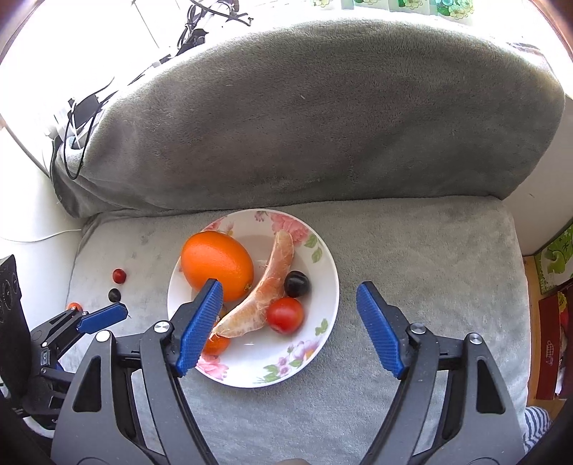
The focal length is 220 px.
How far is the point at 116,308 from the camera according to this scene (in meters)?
0.15

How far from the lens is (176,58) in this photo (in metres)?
0.13

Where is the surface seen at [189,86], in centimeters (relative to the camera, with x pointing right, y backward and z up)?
(-7.7, -13.4, 10.9)

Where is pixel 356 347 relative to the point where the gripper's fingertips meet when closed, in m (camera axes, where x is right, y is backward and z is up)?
(0.061, -0.042, -0.073)

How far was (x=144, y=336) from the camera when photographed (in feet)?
0.20

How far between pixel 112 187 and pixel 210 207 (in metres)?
0.17

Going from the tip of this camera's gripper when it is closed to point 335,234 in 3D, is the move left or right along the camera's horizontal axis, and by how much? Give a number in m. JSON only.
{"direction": "right", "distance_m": 0.049}

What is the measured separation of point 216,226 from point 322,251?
0.12m

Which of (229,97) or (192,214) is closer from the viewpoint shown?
(229,97)

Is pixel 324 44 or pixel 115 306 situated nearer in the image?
pixel 324 44

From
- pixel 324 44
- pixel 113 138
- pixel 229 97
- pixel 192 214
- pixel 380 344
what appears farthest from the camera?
pixel 192 214

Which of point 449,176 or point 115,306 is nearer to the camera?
point 115,306

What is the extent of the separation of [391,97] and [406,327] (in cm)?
14.8

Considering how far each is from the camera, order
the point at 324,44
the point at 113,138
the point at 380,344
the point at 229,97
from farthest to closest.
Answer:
the point at 113,138 > the point at 229,97 > the point at 324,44 > the point at 380,344

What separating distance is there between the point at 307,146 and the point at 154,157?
0.16m

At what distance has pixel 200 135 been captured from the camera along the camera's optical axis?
17.5 cm

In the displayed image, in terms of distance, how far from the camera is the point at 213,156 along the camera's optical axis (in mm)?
203

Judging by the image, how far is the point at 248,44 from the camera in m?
0.11

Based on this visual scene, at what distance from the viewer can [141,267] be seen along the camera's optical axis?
282 millimetres

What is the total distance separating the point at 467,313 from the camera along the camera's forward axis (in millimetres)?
151

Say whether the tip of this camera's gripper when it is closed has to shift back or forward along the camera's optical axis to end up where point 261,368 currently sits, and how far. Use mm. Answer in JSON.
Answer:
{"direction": "forward", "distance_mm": 33}

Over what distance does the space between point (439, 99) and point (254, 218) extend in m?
0.21

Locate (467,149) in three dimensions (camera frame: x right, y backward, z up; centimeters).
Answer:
(16.7, -14.5, 7.2)

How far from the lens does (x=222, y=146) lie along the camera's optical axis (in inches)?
7.59

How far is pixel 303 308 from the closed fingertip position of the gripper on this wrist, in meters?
0.07

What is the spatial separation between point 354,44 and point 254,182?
18.0cm

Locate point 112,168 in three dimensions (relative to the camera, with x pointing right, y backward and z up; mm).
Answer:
(-219, -204, 73)
